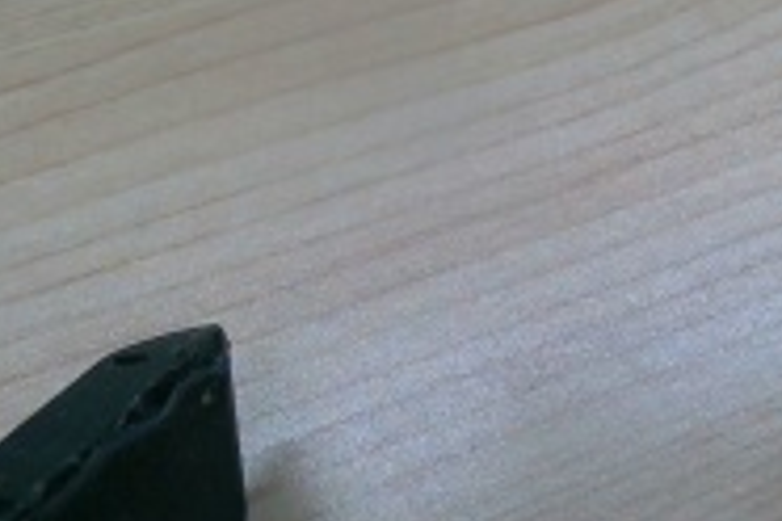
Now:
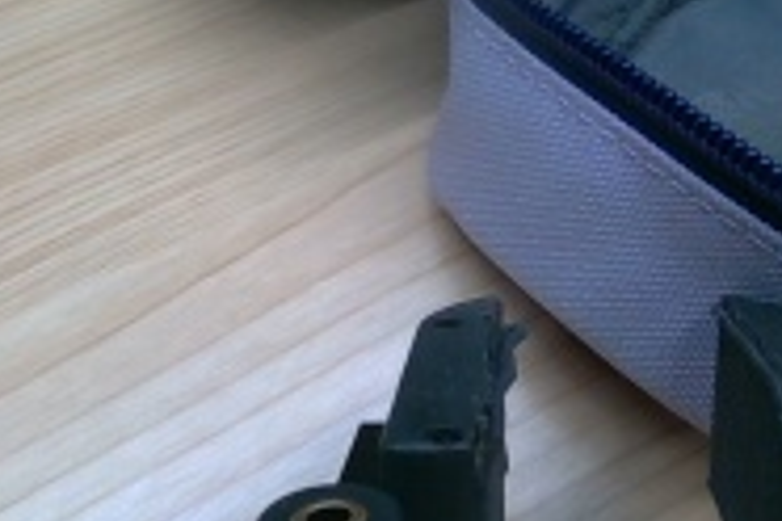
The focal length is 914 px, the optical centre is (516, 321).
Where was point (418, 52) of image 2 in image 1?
out of view
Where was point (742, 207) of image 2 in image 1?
out of view
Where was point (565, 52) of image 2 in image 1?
out of view
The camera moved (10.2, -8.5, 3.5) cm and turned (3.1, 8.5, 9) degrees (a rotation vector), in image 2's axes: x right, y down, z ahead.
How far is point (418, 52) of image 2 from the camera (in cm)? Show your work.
In image 1: out of view, so can't triangulate
Depth by eye ≈ 16.8 cm
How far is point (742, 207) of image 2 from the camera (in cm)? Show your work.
In image 1: out of view, so can't triangulate
Depth by eye ≈ 9.1 cm
